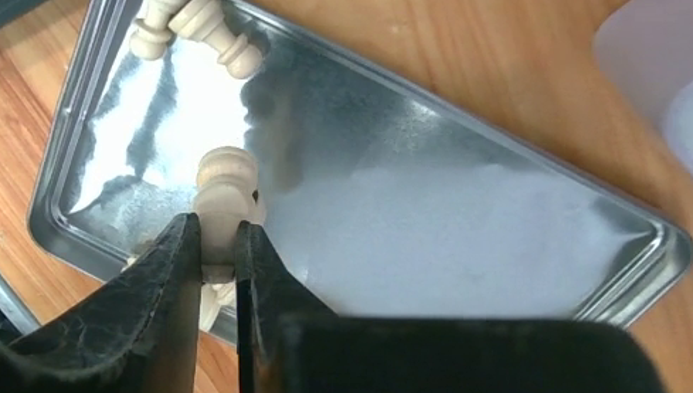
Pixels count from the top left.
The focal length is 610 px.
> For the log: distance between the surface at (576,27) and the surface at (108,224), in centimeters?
~16.7 centimeters
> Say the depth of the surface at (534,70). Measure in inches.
~7.2 inches
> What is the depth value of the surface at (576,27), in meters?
~0.176 meters
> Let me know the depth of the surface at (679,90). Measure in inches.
~5.2 inches
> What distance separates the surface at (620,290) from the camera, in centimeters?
~21.5 centimeters
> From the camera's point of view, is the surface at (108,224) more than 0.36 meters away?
No
